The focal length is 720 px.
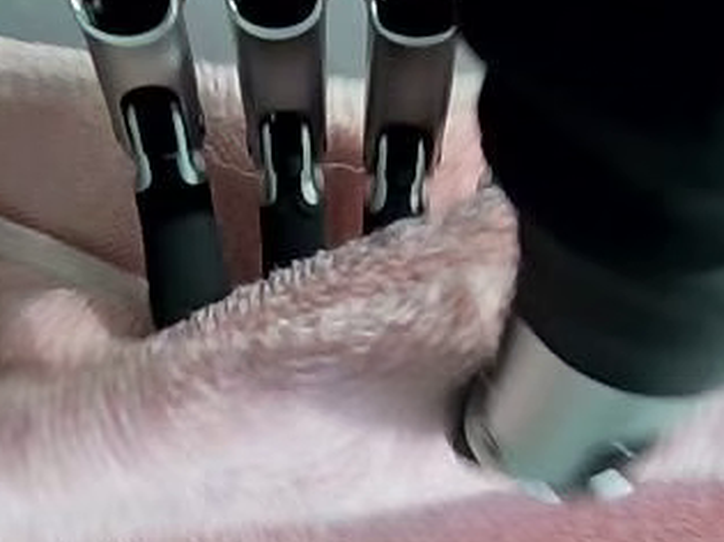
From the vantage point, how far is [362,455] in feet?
0.381

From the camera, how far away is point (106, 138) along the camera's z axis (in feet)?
0.595

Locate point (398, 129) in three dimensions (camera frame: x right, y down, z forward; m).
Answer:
(0.007, -0.027, 0.144)

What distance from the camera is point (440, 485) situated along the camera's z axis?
0.117 m

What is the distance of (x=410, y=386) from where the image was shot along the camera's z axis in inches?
4.46

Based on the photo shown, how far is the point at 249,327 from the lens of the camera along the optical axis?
121 mm

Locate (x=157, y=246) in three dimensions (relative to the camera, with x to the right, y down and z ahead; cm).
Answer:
(-4.2, -0.5, 15.0)

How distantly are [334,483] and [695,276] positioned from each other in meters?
0.075

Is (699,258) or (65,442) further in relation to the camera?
(65,442)

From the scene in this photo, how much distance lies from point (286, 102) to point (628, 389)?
9.3cm

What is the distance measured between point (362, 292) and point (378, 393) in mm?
18

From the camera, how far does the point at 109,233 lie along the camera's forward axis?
0.588ft

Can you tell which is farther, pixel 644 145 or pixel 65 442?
pixel 65 442

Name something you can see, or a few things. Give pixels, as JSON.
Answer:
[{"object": "towel", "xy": [322, 527]}]

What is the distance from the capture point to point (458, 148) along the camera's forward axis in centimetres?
15.5

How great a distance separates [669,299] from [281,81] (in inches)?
3.82

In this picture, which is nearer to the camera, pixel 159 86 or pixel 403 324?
pixel 403 324

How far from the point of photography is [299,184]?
0.159 metres
